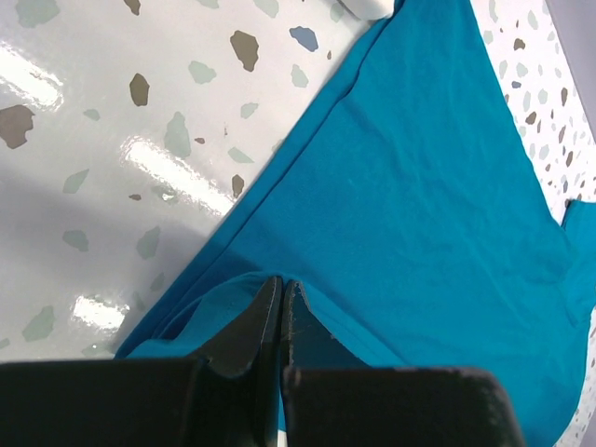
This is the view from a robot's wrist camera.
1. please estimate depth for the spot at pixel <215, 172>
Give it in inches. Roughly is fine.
8
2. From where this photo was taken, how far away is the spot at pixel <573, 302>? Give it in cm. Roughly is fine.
51
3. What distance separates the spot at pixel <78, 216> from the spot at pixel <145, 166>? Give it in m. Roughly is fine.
0.04
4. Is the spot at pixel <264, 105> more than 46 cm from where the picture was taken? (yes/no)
No.
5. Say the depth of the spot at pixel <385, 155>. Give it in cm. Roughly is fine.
25
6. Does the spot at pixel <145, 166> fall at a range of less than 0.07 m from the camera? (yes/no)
No.
